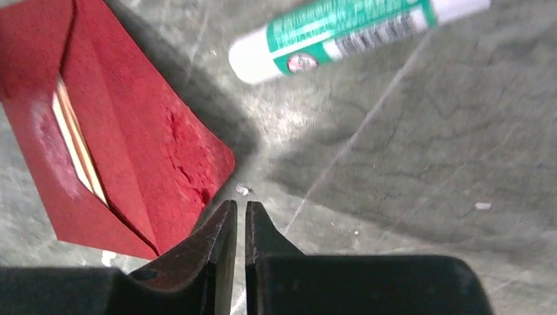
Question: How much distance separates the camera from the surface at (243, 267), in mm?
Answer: About 79 mm from the camera.

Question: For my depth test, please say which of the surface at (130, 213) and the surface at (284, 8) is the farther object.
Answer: The surface at (130, 213), I'd say.

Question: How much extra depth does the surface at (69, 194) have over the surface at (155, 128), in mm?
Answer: 63 mm farther.

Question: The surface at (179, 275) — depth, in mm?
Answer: 71 mm, roughly.

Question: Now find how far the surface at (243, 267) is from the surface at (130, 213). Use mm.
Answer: I'd say 167 mm.

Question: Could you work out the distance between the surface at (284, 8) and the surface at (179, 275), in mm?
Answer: It's about 98 mm.

